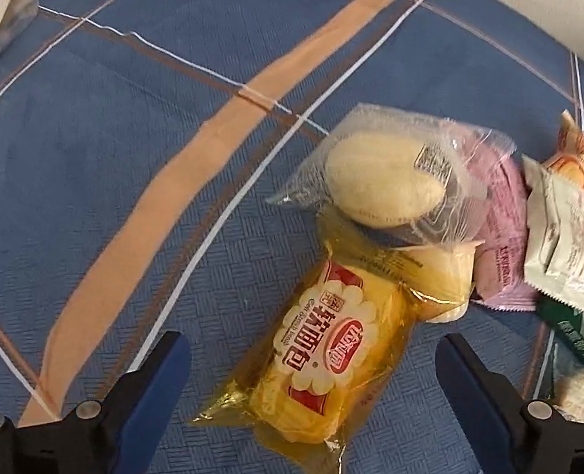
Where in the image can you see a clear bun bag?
[382,185]

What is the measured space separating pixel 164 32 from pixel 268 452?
28.6cm

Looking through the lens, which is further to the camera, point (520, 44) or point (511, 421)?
point (520, 44)

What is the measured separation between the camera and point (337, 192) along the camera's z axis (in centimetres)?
15.7

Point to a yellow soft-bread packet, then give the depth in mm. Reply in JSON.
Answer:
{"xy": [330, 354], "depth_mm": 119}

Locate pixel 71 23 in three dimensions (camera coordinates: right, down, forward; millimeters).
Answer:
(-204, -195, 239)

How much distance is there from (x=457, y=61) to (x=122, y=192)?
275 mm

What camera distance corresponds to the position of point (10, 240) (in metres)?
0.160

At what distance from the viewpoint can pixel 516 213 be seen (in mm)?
159

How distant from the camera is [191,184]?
0.185 meters

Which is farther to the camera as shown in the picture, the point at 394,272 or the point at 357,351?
the point at 394,272

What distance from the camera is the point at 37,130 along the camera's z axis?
189mm

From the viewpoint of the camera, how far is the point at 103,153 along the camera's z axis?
0.612 ft

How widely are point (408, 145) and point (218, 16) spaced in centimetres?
21.2

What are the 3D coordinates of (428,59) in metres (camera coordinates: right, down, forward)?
(0.109, -0.145, 0.251)

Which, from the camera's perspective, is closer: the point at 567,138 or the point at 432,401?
the point at 432,401

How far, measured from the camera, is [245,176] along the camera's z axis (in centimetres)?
19.0

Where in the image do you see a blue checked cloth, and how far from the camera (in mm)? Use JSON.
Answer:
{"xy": [79, 144], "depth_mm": 187}

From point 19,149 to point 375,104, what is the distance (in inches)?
9.50

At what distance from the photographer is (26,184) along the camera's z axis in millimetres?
174
